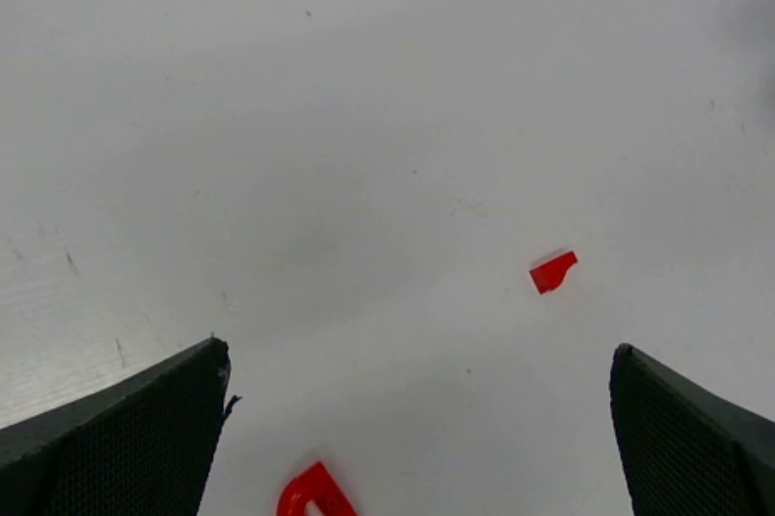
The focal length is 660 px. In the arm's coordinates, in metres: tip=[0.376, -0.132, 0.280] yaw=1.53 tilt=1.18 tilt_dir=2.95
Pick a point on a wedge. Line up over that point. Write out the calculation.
Wedge: pixel (553, 271)
Where the gripper would land: (284, 415)
Offset right in the image ~ 0.180 m
Offset up in the image ~ 0.106 m
Image right, in the arm's axes = (cos(yaw), sin(yaw)) = (cos(1.53), sin(1.53)) = (0.041, 0.999)
Image up, in the arm's axes = (-sin(yaw), cos(yaw)) = (-0.999, 0.041)
Move = offset right * image right + offset up * image up = 0.180 * (0.041, 0.999) + 0.106 * (-0.999, 0.041) = (-0.099, 0.184) m
New position = tip + move = (0.376, -0.132) + (-0.099, 0.184) = (0.277, 0.052) m
Length of the move = sqrt((-0.099)**2 + 0.184**2) = 0.209 m
Lined up before the move (within 0.02 m)? 0.209 >= 0.02, so no
